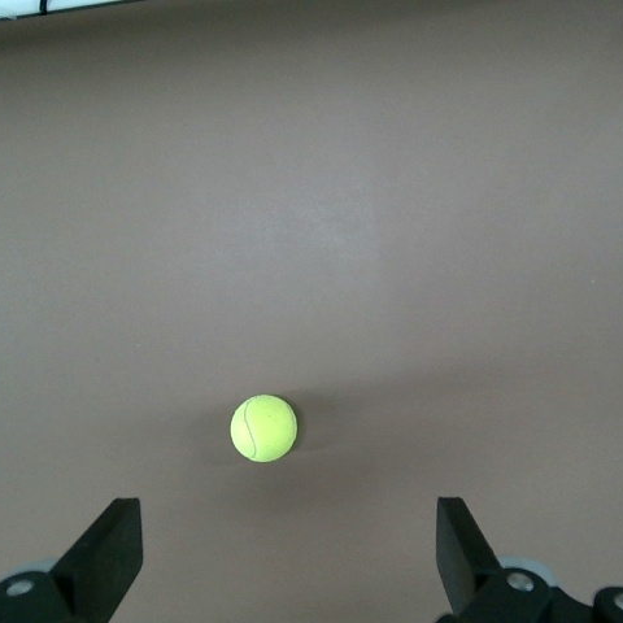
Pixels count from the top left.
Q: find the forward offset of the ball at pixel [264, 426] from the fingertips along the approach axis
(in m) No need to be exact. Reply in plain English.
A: 0.32 m forward.
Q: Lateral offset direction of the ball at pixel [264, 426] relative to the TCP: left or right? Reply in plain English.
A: Left!
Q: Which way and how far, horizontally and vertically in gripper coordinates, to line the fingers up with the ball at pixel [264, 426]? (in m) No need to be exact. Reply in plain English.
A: Shift 0.05 m left and 0.07 m down.
